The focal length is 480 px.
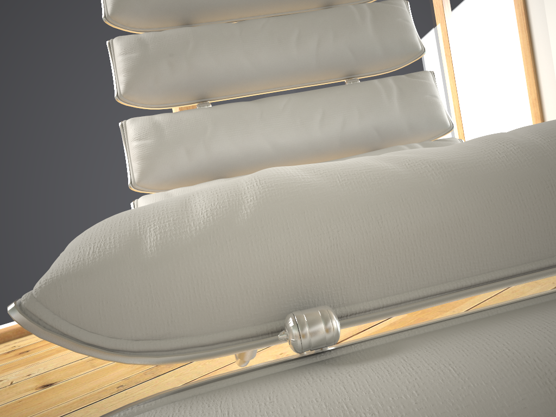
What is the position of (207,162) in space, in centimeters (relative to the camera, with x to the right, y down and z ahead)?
(-11, -5, 76)

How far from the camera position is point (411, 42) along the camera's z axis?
0.88 m

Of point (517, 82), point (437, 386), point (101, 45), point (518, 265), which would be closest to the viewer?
point (437, 386)

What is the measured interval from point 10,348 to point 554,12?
3.94 meters

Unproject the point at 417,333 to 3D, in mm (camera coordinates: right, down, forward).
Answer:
(71, 72, 247)

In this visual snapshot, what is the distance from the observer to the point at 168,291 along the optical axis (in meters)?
0.24

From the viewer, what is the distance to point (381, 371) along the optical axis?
8.4 inches

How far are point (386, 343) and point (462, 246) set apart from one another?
7 centimetres

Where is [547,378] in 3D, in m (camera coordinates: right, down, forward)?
(0.11, 0.08, 0.20)

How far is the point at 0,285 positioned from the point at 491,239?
1.69 metres

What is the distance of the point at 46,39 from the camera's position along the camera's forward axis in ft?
5.59

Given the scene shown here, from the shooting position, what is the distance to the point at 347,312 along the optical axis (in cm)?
26

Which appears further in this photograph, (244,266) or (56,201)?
(56,201)

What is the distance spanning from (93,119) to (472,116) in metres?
2.38

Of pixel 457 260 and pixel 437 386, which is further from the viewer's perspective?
pixel 457 260

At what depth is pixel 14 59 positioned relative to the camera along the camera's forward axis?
5.38 ft

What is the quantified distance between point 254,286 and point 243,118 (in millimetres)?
550

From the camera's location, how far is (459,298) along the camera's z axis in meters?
0.27

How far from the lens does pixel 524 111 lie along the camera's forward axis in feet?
11.5

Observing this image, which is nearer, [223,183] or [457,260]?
[457,260]

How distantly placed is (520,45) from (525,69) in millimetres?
176

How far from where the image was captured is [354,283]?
0.26m

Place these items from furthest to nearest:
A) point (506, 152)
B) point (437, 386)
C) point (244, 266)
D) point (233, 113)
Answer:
point (233, 113), point (506, 152), point (244, 266), point (437, 386)
